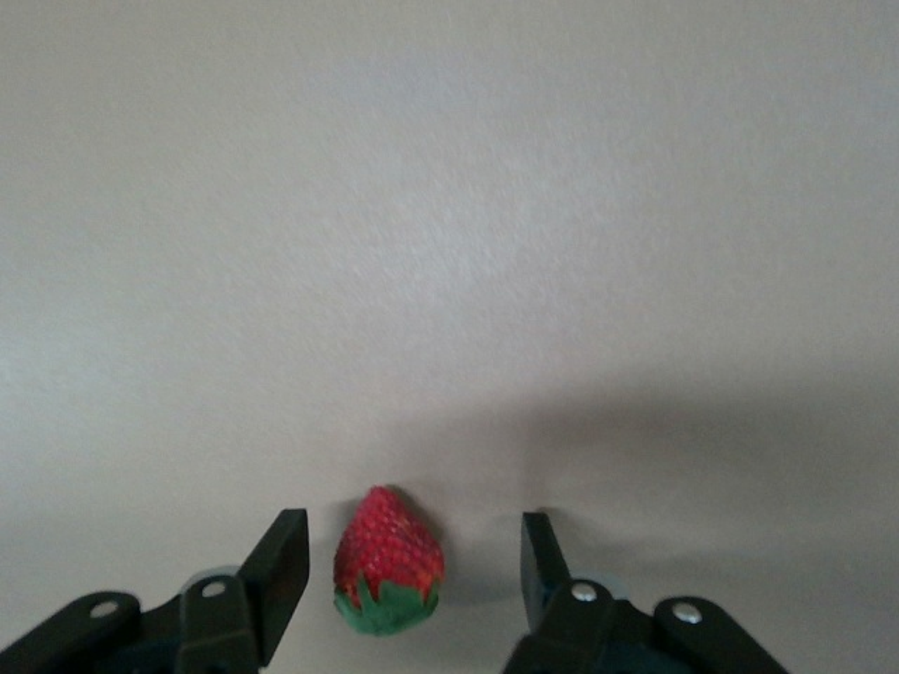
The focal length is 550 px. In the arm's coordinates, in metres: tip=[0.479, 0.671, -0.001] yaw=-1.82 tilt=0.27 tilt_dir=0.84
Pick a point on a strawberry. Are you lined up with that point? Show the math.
Strawberry: at (388, 560)
Going straight down, the gripper lands at: (417, 537)
Gap right in the image ≈ 0.000 m
Gap up in the image ≈ 0.002 m
Image right, in the arm's axes = (cos(yaw), sin(yaw)) = (cos(-1.82), sin(-1.82)) = (-0.247, -0.969)
Image up, in the arm's axes = (-sin(yaw), cos(yaw)) = (0.969, -0.247)
Move = gap right × image right + gap up × image up = 0.000 × (-0.247, -0.969) + 0.002 × (0.969, -0.247) = (0.002, 0.000) m
Goal = tip + move = (0.479, 0.671) + (0.002, 0.000) = (0.481, 0.671) m
Distance to move = √(0.002² + 0.000²) = 0.002 m
Lined up (within 0.02 m)? 0.002 < 0.02, so yes
